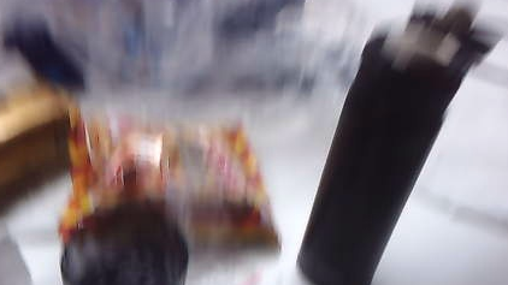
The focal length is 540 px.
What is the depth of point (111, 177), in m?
0.41
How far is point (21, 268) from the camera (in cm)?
40.8
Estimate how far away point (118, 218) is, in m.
0.36
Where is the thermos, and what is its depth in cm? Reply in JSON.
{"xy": [374, 173], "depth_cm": 35.9}
